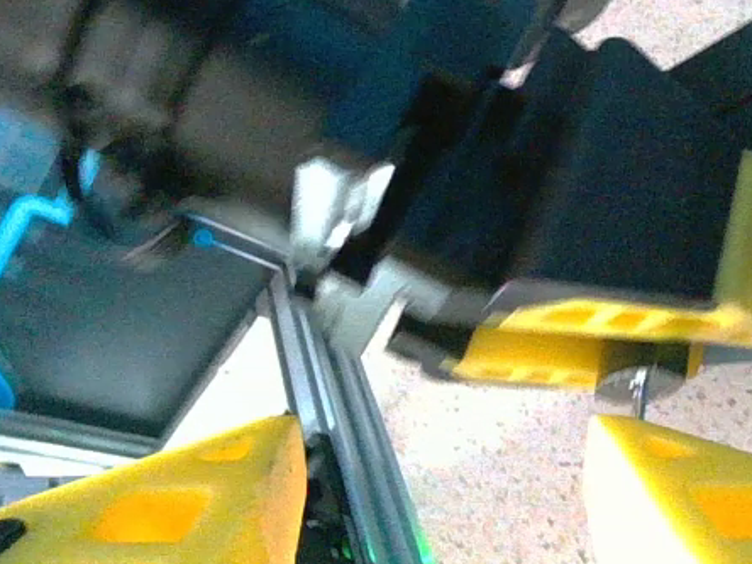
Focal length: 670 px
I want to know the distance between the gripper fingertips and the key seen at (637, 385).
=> 6.8 centimeters
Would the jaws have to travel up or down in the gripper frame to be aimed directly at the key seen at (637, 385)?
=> down
